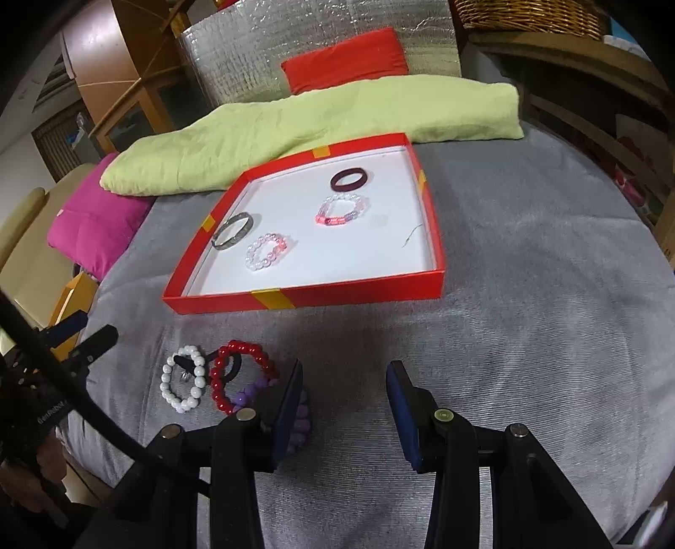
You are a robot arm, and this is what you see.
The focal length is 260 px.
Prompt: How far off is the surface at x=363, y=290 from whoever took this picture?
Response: 17.9 centimetres

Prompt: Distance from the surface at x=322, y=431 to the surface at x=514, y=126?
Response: 50.8 centimetres

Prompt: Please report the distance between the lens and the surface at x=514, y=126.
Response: 29.6 centimetres

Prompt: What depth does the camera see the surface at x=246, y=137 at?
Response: 38.9 centimetres

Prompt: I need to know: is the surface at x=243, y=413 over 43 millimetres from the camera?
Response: Yep

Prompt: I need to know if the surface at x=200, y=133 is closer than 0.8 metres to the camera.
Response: Yep

